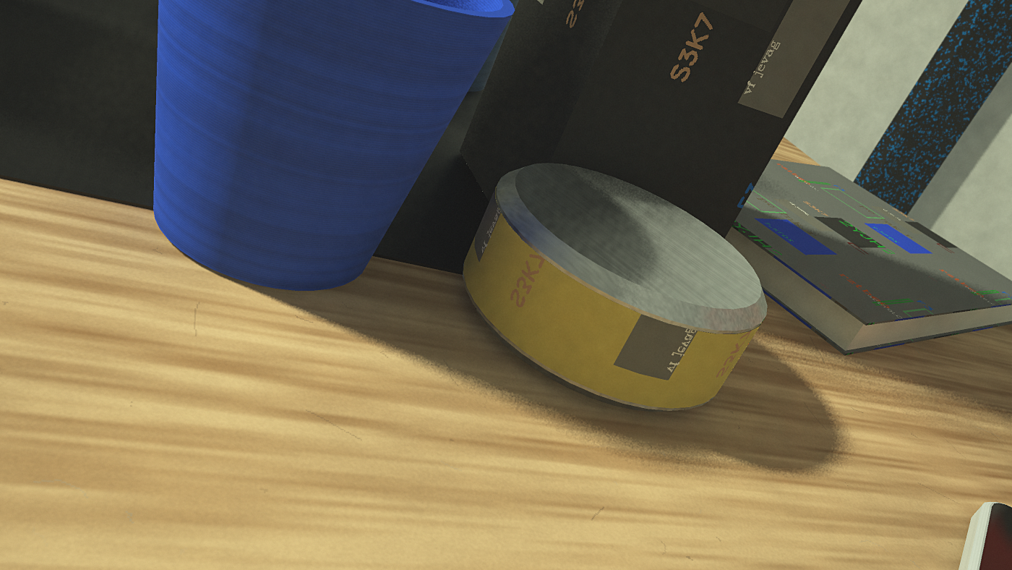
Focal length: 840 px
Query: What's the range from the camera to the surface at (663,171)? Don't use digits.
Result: two hundred eighty-seven millimetres
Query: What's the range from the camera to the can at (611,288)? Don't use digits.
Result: two hundred six millimetres
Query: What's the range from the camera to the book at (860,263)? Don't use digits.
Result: three hundred eighty millimetres
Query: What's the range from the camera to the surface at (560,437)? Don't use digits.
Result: two hundred four millimetres
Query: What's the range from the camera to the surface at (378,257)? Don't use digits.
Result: two hundred forty-five millimetres
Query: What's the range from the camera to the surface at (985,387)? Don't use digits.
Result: three hundred fifty-two millimetres
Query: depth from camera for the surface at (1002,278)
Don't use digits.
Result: four hundred sixty-seven millimetres
